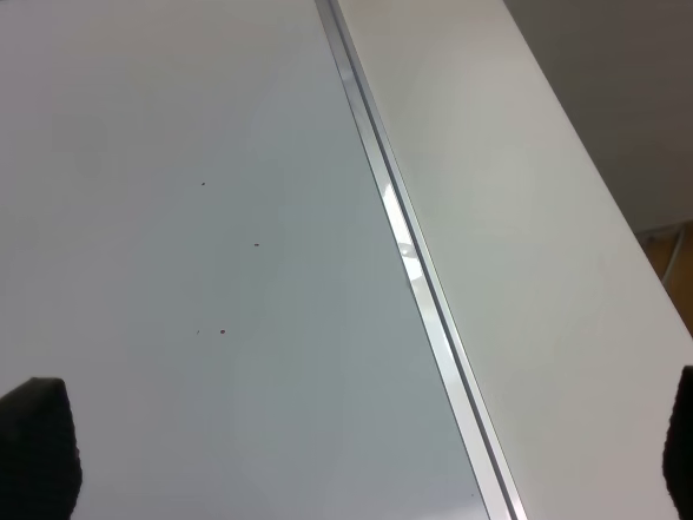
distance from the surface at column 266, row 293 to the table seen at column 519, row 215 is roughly 17 cm
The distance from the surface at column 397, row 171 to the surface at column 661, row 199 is 86 cm.
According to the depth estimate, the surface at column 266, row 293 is 43 cm from the camera.
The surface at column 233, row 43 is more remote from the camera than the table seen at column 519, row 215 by 12 cm.
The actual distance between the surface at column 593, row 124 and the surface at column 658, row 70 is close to 11 cm.
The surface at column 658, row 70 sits 92 cm from the camera.
